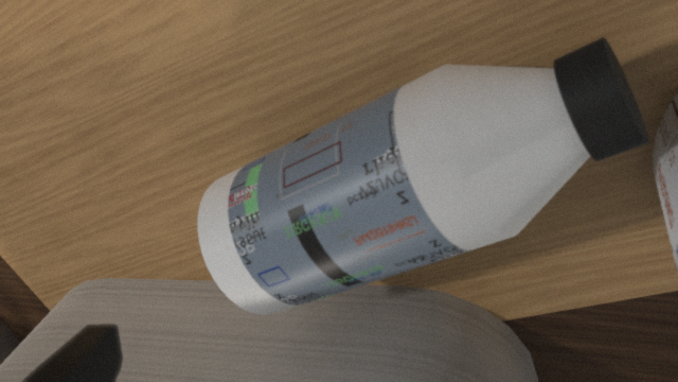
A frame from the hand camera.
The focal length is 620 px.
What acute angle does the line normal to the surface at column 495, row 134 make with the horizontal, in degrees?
50
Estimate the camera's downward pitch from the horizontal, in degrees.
52
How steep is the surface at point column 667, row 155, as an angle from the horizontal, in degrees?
90
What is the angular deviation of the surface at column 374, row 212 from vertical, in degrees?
75
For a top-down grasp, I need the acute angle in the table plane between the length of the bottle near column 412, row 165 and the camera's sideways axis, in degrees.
35
